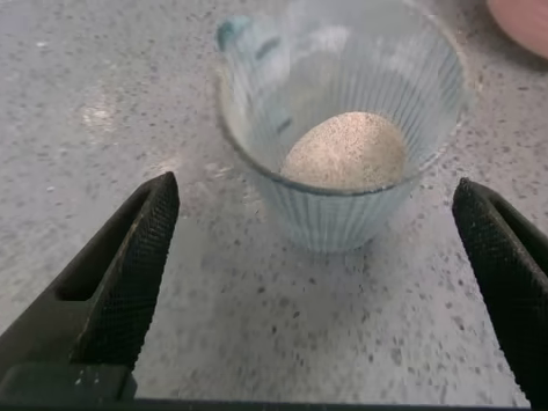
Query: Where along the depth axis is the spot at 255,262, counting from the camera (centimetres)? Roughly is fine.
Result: Roughly 21 cm.
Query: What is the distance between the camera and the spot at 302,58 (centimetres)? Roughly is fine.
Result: It's 16 cm away.
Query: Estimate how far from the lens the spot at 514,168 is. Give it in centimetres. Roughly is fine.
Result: Approximately 22 cm.
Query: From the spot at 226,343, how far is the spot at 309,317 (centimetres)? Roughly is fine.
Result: Roughly 5 cm in a straight line.
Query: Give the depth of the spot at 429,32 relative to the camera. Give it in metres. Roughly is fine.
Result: The depth is 0.13 m.
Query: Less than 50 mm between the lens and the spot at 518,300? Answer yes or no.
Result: No.
